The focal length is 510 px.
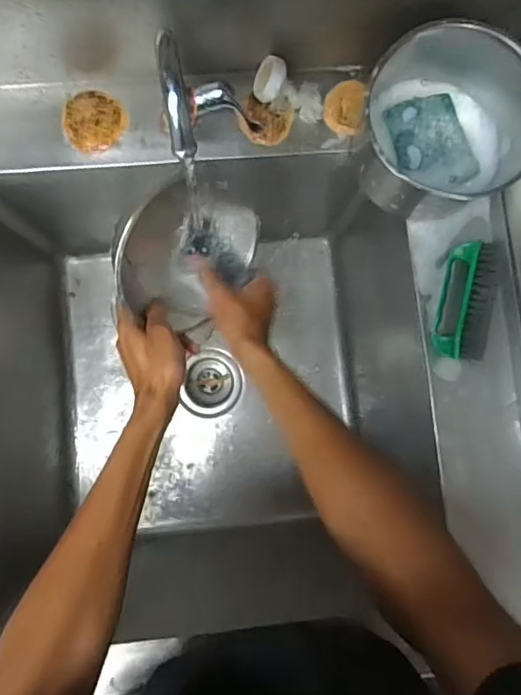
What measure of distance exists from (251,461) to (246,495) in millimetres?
56

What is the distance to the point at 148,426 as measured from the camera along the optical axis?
457 millimetres

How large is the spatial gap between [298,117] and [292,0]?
11.7 cm

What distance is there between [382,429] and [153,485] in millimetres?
394

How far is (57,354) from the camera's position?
82.8 cm

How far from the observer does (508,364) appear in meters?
0.574

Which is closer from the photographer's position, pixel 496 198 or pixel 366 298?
pixel 496 198

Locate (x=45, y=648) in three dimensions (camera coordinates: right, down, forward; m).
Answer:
(-0.147, 0.205, 0.361)

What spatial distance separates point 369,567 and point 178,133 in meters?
0.347

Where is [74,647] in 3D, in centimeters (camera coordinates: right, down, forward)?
(-13.1, 21.0, 37.2)

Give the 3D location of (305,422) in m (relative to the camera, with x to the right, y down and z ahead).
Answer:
(0.040, 0.067, 0.467)

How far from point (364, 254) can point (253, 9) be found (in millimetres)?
406

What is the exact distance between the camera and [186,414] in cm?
90.8

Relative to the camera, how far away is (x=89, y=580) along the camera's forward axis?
1.295 feet

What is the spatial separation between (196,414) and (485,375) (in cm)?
50.0

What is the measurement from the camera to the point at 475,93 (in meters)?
0.558

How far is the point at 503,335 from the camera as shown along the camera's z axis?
0.575 m

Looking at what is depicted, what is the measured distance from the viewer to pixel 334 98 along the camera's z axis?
0.584 m

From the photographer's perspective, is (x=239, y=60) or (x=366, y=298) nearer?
(x=239, y=60)

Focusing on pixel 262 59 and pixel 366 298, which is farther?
pixel 366 298

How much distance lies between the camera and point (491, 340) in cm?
57.8
